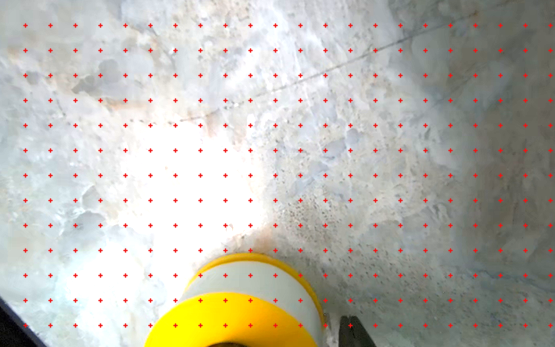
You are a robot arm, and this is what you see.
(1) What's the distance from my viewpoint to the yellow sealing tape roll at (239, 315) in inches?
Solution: Approximately 2.9 inches.
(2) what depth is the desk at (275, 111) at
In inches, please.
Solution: Approximately 3.5 inches.
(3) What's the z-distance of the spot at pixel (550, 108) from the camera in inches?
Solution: Approximately 3.2 inches.
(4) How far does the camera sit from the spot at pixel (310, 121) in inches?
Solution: Approximately 3.5 inches.
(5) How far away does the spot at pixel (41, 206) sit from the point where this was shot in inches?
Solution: Approximately 4.1 inches.
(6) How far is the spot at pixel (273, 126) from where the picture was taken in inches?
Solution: Approximately 3.6 inches.
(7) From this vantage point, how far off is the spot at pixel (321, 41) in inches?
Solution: Approximately 3.4 inches.
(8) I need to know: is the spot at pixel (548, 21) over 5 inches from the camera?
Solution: No.
